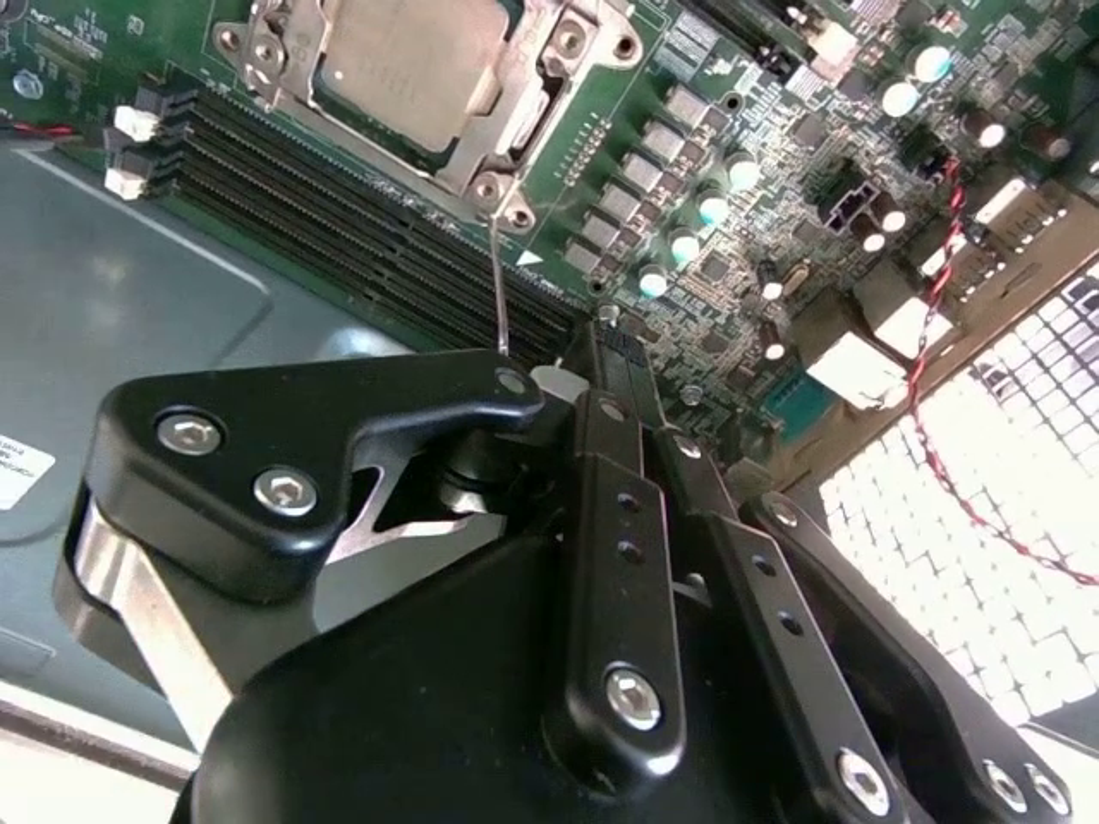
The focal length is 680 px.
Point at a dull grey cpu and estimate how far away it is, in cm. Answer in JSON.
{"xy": [414, 59], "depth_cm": 17.7}
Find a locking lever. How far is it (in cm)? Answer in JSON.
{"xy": [500, 284], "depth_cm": 21.6}
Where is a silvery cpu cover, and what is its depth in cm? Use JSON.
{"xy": [536, 107], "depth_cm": 18.2}
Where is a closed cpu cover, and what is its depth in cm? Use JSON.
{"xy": [485, 153], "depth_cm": 18.9}
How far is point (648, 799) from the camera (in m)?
0.061
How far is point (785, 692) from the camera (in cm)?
7.1
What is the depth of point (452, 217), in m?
0.210
